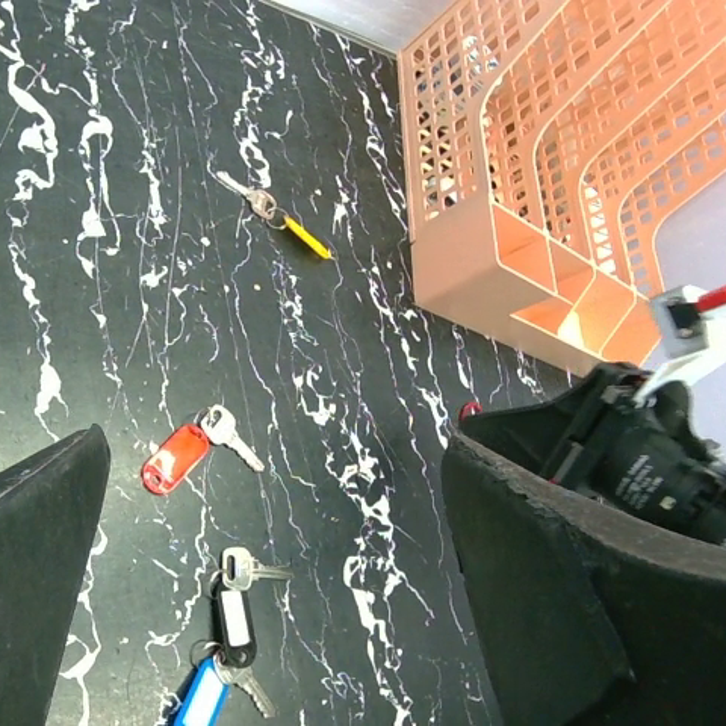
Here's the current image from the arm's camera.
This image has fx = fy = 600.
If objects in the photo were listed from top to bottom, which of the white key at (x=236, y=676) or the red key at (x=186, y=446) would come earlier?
The red key
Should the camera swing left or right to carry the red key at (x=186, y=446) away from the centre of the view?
Right
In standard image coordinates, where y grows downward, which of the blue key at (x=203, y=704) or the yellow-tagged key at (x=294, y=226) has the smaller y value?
The yellow-tagged key
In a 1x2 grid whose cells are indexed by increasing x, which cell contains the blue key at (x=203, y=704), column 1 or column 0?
Column 0
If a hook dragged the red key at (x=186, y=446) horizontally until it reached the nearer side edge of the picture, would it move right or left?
Left
